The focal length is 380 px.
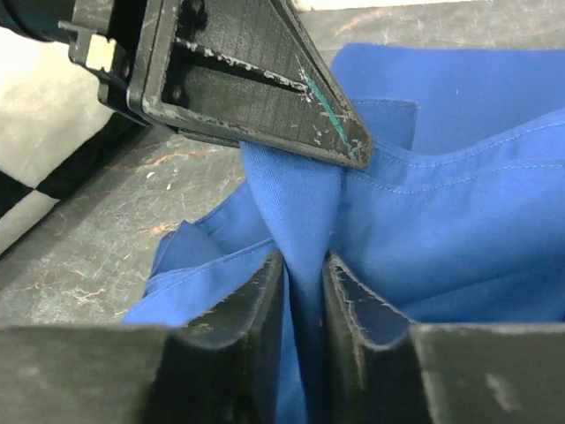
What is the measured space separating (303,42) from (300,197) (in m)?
0.057

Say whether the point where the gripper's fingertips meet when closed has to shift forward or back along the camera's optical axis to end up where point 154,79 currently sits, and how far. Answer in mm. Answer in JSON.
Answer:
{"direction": "back", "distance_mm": 26}

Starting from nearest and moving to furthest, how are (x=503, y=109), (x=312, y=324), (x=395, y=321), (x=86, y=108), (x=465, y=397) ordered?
(x=465, y=397) < (x=395, y=321) < (x=312, y=324) < (x=503, y=109) < (x=86, y=108)

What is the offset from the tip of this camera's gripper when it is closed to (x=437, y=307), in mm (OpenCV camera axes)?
(59, 24, 11)

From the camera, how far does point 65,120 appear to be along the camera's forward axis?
0.416 metres

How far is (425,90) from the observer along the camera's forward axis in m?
0.325

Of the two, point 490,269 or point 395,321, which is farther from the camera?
point 490,269

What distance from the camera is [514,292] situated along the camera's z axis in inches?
6.29

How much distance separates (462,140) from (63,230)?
16.89 inches

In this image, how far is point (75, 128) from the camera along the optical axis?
0.429m

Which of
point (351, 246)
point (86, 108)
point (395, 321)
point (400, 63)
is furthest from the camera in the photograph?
point (86, 108)

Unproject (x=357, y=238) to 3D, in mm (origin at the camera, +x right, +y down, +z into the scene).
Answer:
(31, 11, 155)

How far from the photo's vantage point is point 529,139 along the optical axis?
142 mm

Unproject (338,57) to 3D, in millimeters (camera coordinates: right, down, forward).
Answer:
(59, -162, 398)

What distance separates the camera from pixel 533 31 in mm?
314

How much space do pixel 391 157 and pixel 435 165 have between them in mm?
18

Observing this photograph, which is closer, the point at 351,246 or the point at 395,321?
the point at 395,321

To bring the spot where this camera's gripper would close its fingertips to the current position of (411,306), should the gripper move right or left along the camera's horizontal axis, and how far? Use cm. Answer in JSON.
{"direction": "right", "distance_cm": 4.7}

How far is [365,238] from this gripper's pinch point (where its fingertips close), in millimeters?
27

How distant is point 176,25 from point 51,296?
0.351m

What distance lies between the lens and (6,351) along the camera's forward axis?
34 mm

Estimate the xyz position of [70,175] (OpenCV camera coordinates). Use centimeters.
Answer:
(-25.0, -4.3, 46.6)

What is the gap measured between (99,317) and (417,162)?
0.979ft

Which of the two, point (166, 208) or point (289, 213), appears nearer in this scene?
point (289, 213)

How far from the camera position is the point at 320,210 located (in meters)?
0.146

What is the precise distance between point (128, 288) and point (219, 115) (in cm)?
25.4

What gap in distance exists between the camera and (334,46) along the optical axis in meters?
0.444
